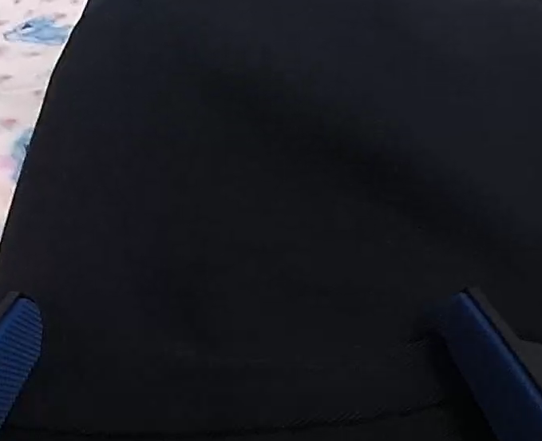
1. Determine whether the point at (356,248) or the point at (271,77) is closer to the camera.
point at (356,248)
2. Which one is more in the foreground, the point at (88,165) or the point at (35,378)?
point at (35,378)
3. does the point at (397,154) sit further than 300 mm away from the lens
no
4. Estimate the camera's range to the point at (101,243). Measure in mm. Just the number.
122
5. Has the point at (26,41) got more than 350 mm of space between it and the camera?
no
